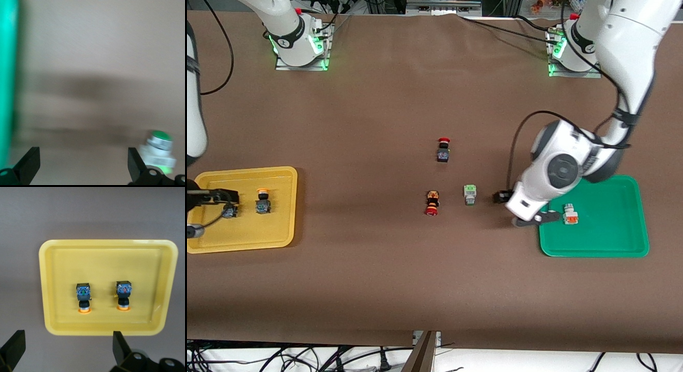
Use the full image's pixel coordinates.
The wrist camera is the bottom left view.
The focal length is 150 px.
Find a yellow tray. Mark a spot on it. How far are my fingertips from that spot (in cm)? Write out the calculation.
Where the fingertips would meet: pixel (70, 334), depth ≈ 16.4 cm
Yellow tray: pixel (68, 249), depth ≈ 38.0 cm
Ahead = object depth - fingertip depth = 38.0 - 16.4 = 21.6 cm
Right of the fingertips ≈ -2.0 cm
Down from the fingertips ≈ -13.8 cm
Distance = sqrt(ahead^2 + right^2 + down^2) = sqrt(21.6^2 + (-2.0)^2 + (-13.8)^2) = 25.7 cm
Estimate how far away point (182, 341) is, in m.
0.455
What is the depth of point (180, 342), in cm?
45.6
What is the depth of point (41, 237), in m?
0.371
